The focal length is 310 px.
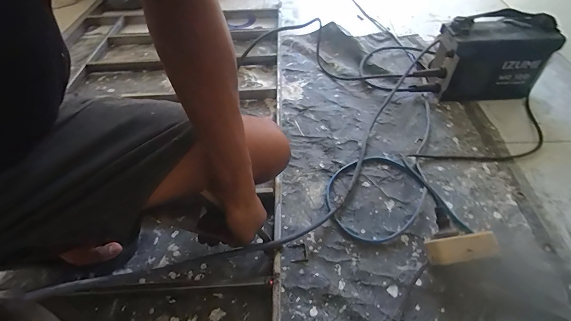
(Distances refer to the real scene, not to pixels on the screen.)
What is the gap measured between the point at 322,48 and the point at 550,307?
2.873ft

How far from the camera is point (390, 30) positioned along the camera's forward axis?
112.9 cm

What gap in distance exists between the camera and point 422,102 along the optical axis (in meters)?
0.822

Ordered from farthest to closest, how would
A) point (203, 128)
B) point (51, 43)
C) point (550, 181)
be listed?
1. point (550, 181)
2. point (203, 128)
3. point (51, 43)

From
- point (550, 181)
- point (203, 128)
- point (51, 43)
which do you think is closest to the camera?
point (51, 43)

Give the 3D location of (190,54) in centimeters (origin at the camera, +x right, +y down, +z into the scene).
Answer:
(-10.2, -11.5, 33.5)

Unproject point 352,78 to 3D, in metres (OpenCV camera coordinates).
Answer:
(0.202, -0.248, 0.917)

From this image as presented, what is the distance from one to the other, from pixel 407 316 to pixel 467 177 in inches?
13.50

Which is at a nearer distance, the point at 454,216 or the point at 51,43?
the point at 51,43

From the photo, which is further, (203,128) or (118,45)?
(118,45)

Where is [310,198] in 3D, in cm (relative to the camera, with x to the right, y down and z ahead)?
(5.3, 8.1, 64.5)

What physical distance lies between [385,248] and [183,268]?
369 mm

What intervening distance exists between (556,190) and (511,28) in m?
0.411

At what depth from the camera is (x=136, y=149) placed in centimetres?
43.1

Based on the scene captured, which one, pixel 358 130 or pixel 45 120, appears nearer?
pixel 45 120

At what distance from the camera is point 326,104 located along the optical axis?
2.785ft

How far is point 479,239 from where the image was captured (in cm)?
50.7

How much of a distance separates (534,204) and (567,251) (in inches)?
4.07

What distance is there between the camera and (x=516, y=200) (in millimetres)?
617

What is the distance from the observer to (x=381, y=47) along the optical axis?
104.4 centimetres

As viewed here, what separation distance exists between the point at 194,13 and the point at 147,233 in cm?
45.1

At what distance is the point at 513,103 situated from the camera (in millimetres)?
805

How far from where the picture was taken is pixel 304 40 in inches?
42.34
